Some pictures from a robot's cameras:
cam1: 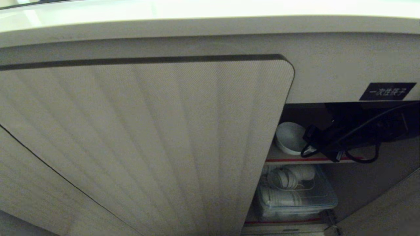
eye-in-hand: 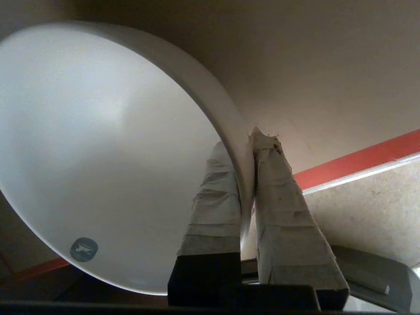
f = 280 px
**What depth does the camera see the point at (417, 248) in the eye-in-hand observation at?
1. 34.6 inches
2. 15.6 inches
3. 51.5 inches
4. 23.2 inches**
4

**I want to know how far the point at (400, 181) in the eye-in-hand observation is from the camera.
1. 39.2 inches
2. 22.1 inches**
2

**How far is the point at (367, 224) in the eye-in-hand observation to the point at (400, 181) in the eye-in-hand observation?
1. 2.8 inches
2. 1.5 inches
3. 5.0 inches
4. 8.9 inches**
3

